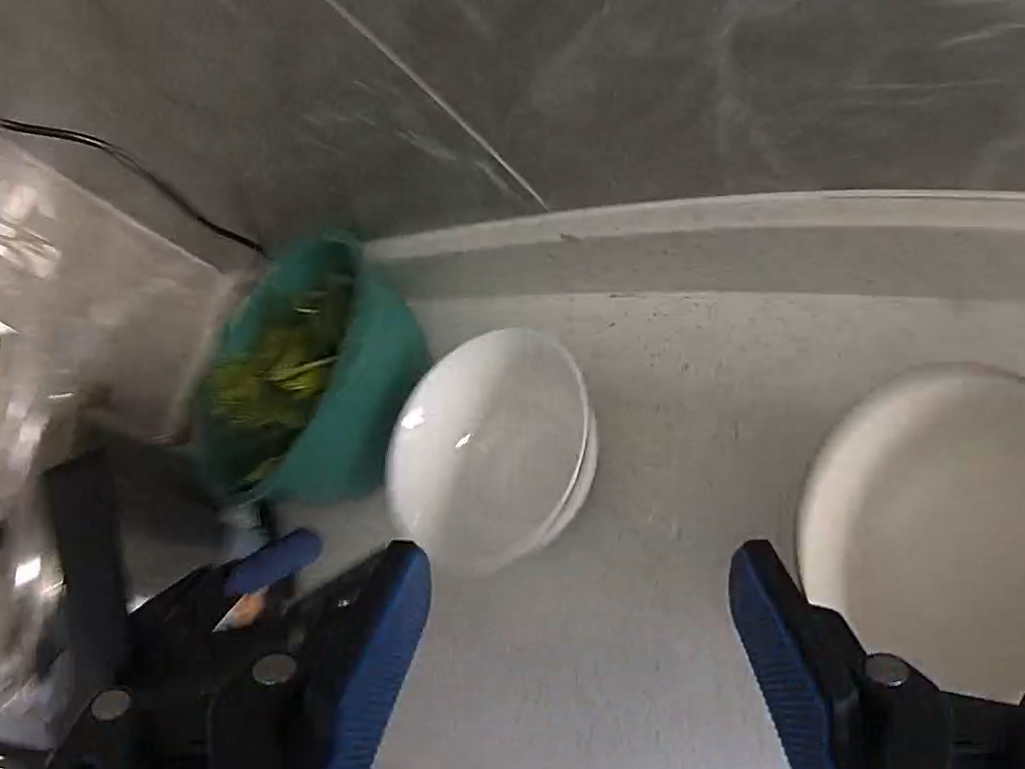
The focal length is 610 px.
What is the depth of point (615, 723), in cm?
22.5
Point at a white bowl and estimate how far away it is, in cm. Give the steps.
Pixel: (495, 440)
Endpoints: (389, 503), (588, 401)
Span in the image = √((588 − 389)² + (503 − 401)²) = 224 px
Real span ≈ 10.6 cm
Distance = focal length × real span / span in the image = 610 × 10.6 / 224 = 28.9 cm
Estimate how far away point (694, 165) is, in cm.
20.0
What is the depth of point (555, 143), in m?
0.209
